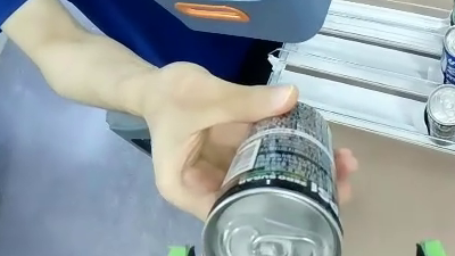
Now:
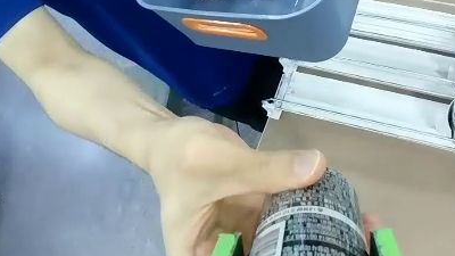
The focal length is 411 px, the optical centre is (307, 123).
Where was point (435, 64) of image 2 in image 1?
[415, 64]
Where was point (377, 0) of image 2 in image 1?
[361, 3]
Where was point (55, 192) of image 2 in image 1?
[53, 185]
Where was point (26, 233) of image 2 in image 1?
[25, 225]
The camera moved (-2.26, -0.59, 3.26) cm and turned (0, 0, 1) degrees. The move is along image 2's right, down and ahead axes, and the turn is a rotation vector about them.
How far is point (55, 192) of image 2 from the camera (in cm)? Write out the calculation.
In image 1: (53, 185)
Lens distortion: too large to triangulate
Depth ≈ 183.8 cm
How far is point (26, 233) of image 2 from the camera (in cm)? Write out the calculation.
In image 1: (25, 225)
Lens distortion: too large to triangulate
Depth ≈ 181.5 cm
